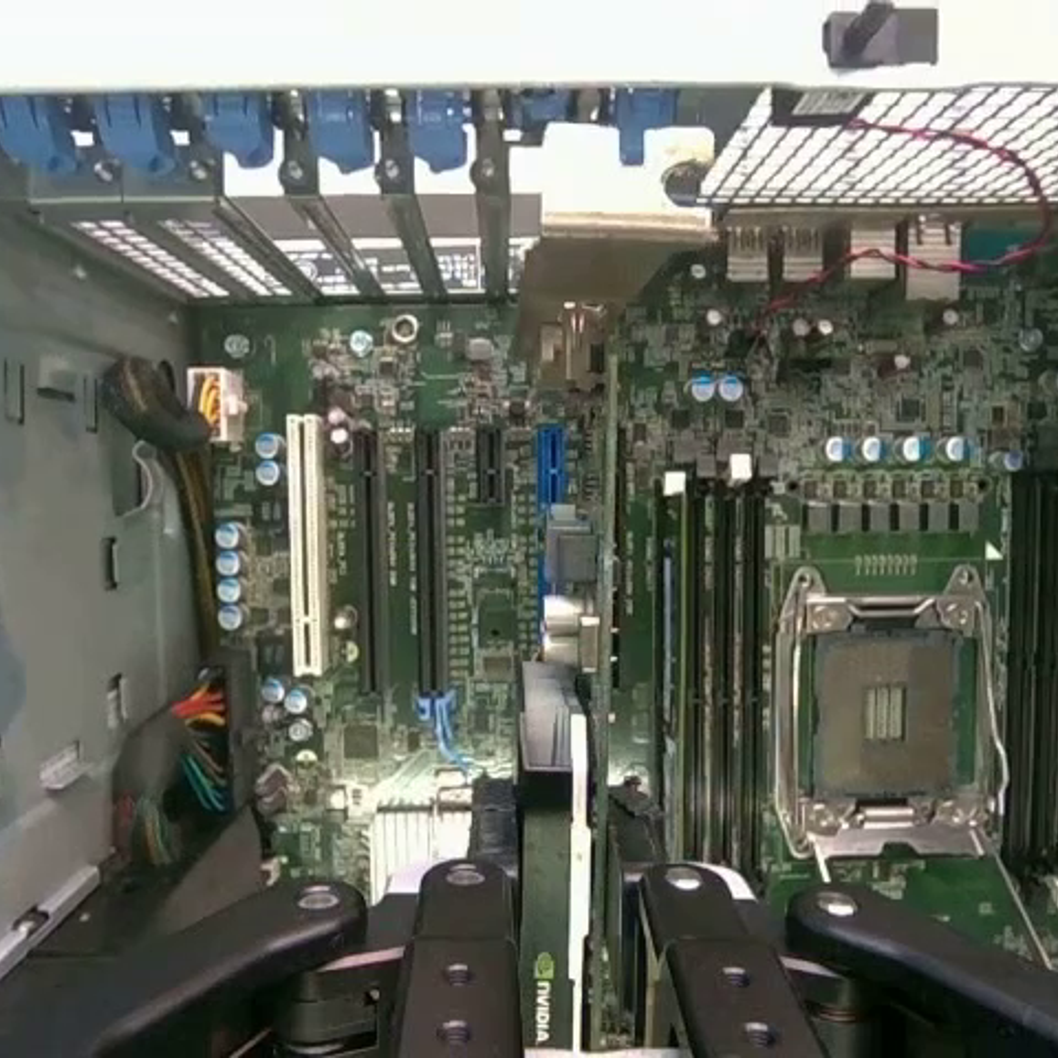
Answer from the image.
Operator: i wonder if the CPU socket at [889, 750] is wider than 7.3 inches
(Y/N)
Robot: N
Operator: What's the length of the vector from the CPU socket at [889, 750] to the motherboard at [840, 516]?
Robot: Straight line: 3.3 inches.
